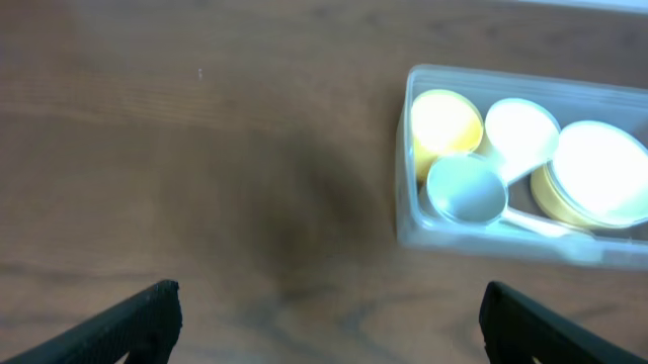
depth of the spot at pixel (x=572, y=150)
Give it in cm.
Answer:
About 36.7 centimeters
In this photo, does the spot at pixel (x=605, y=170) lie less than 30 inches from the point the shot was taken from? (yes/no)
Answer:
Yes
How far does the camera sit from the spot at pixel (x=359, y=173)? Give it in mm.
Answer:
About 404 millimeters
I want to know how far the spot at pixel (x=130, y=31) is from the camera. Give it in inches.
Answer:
About 19.4 inches
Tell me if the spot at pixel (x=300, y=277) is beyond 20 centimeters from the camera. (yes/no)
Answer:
Yes
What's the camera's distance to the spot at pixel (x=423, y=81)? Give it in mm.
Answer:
About 360 millimeters
